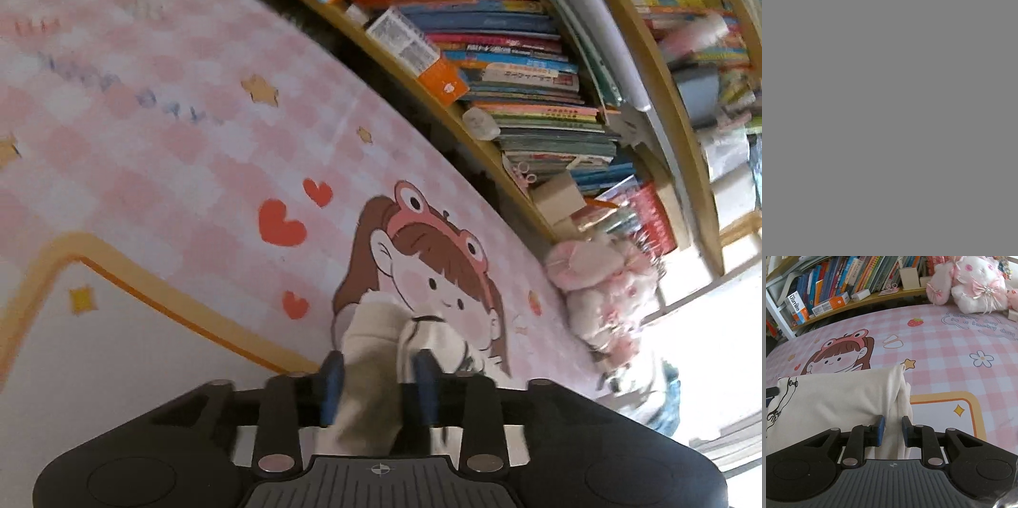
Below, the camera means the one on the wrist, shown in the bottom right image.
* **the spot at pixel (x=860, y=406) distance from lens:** 148 mm
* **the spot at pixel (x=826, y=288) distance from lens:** 430 mm
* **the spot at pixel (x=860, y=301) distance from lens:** 420 mm
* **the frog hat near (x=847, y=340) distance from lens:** 340 mm
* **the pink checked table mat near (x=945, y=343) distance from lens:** 246 mm
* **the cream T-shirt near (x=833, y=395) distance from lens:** 162 mm
